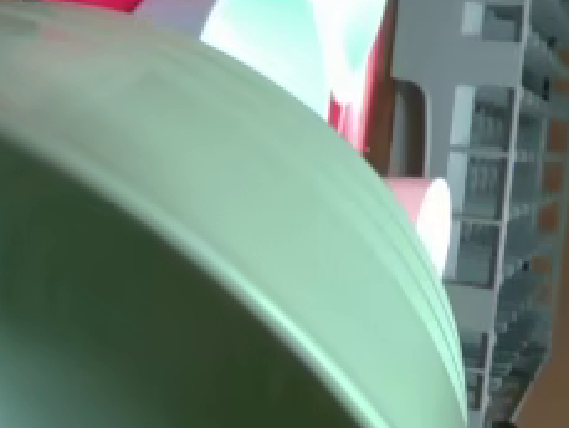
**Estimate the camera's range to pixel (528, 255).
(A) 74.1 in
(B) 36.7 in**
B

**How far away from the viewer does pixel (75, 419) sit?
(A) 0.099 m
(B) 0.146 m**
B

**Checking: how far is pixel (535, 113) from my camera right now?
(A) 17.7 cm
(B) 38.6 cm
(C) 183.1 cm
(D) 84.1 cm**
D

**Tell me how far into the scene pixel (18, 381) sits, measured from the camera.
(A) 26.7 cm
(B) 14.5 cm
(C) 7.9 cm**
B

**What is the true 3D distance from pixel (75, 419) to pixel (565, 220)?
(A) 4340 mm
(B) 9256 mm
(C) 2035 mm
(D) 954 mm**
D

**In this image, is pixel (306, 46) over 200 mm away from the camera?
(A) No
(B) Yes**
B

